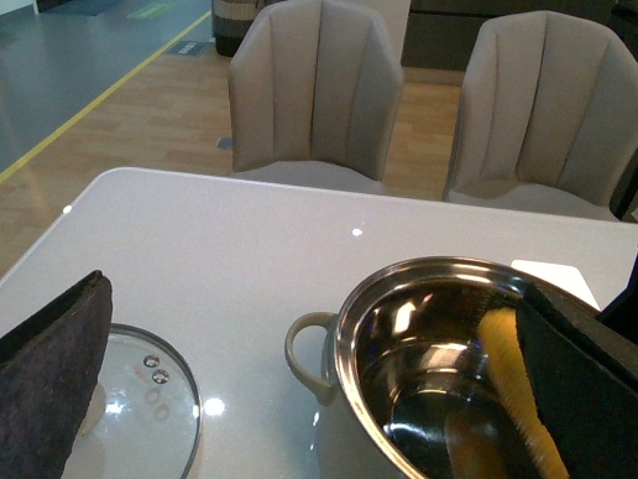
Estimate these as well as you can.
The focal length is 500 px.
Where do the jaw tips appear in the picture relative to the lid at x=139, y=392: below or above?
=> above
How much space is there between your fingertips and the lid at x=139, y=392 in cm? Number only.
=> 45
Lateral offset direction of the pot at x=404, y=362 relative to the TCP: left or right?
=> right
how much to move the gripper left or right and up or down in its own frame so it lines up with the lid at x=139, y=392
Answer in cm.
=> 14 left and 35 down
